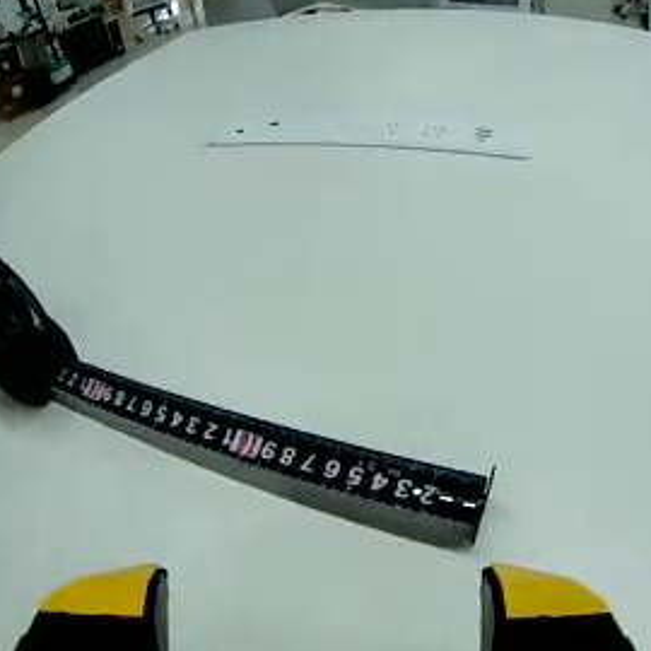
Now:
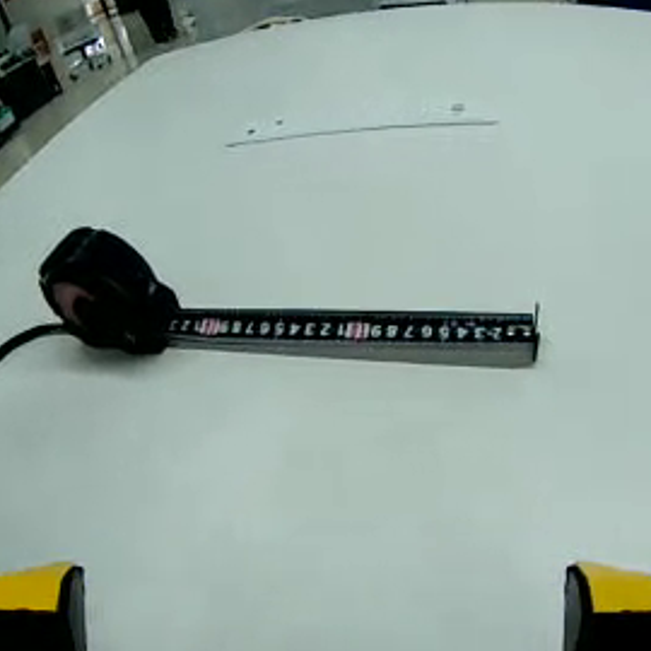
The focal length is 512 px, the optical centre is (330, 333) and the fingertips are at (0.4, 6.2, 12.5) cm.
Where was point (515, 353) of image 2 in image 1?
[445, 529]
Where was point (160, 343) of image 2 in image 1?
[44, 394]
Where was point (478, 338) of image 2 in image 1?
[399, 497]
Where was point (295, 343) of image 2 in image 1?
[171, 440]
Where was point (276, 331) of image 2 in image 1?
[156, 417]
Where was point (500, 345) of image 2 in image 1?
[425, 516]
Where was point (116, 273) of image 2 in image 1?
out of view
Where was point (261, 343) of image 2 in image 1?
[137, 428]
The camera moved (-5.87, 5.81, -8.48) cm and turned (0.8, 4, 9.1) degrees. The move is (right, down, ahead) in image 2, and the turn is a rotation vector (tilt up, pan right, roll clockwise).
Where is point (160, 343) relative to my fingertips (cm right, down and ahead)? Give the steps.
Match in image 1: (44, 394)
Lens distortion: too large to triangulate
Depth by eye ≈ 33.2 cm
Right of the camera ≈ -11.4 cm
Down from the camera ≈ 0.7 cm
Offset = (right, down, depth) - fingertips = (-11.4, 0.7, 33.2) - (0.4, 6.2, 12.5) = (-11.8, -5.5, 20.7) cm
Would the fingertips close on that exact spot? no
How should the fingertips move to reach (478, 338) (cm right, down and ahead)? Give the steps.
Match in image 1: (399, 497)
Lens distortion: small
With the camera's turn undone = (399, 497) rotated by (-0.8, -4, -9.1) degrees = (389, 493)
Disparity in y = 493 - 338 = 155 px
Pixels from centre = 493 - 333 = 160 px
Depth = (focal length · move down - pixels from centre · move ahead) / disparity = (512 · 5.81 - 160 · (-8.48)) / 155 = (2974.72 - (-1356.8)) / 155 = 4331.52 / 155 = 27.9 cm
Right of the camera ≈ 8.3 cm
Down from the camera ≈ 0.3 cm
Offset = (right, down, depth) - fingertips = (8.3, 0.3, 27.9) - (0.4, 6.2, 12.5) = (7.9, -5.9, 15.4) cm
Would the fingertips close on that exact spot? no
